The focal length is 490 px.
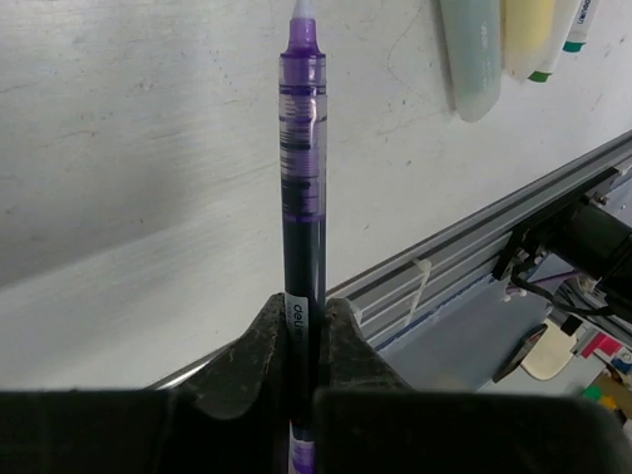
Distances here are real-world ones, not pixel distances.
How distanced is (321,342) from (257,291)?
117 mm

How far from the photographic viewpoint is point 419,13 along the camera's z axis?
0.584 ft

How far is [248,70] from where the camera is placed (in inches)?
5.71

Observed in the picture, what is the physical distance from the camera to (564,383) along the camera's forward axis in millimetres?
2785

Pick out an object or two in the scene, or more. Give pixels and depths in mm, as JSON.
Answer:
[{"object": "purple pen", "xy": [304, 136], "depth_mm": 96}, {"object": "green highlighter", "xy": [472, 35], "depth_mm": 185}, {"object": "yellow highlighter", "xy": [531, 4], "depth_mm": 201}]

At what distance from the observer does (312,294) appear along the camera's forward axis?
11.0 cm

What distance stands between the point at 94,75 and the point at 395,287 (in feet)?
0.83

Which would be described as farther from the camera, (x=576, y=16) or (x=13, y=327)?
(x=576, y=16)

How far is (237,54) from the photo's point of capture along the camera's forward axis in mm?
140

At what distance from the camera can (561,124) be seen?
13.45 inches

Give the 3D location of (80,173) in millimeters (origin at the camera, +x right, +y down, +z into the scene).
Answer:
(-61, -16, 130)

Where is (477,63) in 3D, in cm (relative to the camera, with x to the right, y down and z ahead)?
(6.5, -7.0, 19.8)

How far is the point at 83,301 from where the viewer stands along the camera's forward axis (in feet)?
0.51

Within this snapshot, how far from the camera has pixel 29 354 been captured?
0.15m

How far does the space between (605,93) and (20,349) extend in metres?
0.40

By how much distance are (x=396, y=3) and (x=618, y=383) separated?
340.4 centimetres

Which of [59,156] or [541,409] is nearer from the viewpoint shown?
[541,409]

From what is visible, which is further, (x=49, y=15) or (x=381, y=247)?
(x=381, y=247)
